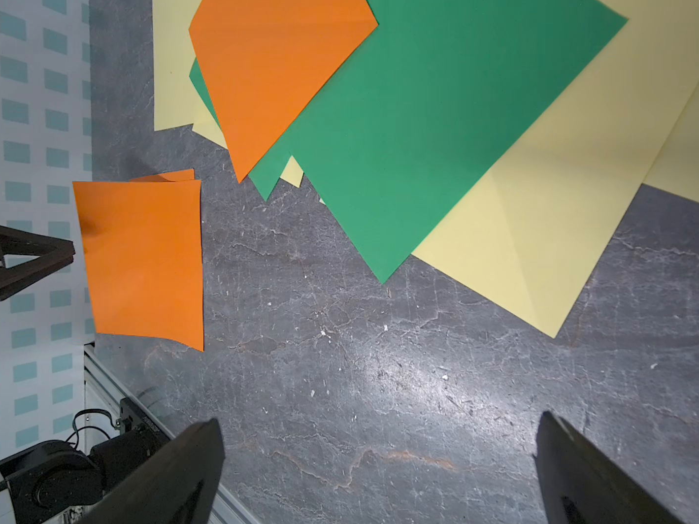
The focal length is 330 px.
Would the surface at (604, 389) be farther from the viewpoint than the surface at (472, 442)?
No.
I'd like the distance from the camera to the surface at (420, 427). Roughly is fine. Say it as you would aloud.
Twenty-three centimetres.
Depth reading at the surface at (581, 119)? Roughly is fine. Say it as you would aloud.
Sixteen centimetres.
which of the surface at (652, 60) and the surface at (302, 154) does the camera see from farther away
The surface at (302, 154).
